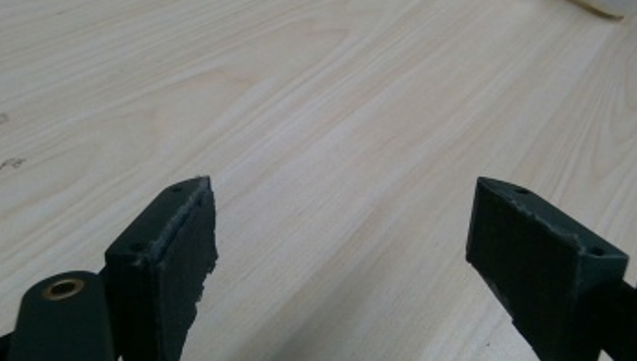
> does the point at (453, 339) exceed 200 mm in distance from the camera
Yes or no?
No
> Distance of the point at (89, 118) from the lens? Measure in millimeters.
Roughly 180 mm.
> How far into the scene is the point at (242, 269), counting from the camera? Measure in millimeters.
Estimated at 154 mm.
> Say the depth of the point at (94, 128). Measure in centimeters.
The point at (94, 128) sits about 17.8 cm away.
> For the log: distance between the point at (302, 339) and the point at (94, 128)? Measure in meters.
Approximately 0.130 m.
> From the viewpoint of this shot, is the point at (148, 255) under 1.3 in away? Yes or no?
No
